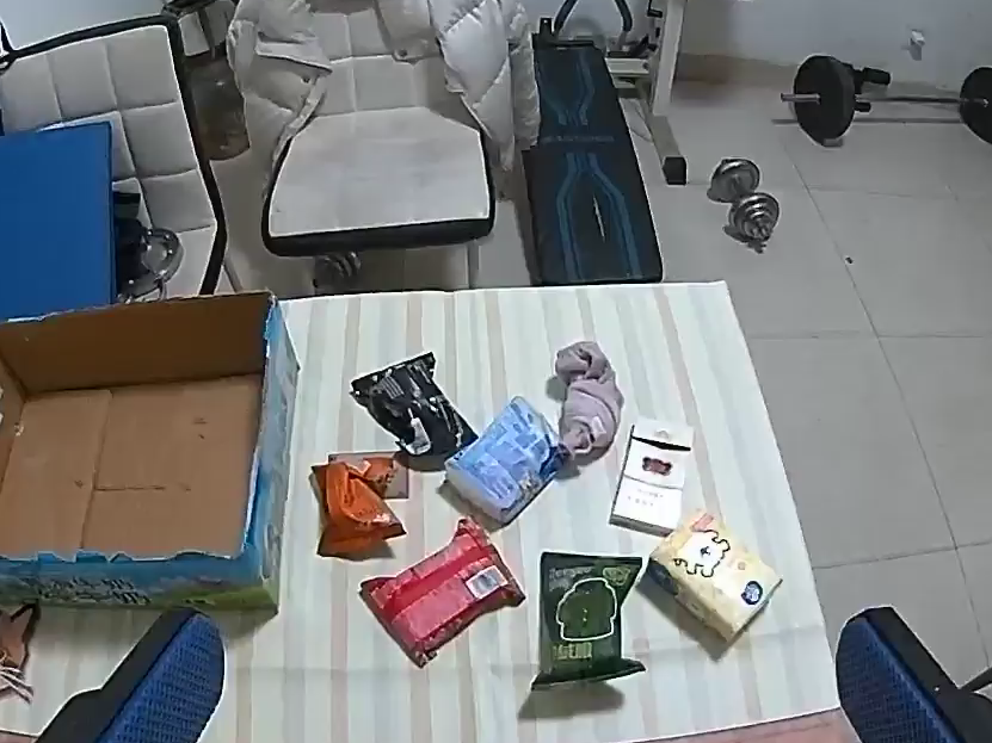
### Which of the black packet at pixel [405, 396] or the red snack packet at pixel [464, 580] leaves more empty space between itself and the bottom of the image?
the black packet

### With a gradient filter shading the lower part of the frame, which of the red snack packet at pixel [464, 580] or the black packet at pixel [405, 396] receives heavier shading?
the red snack packet

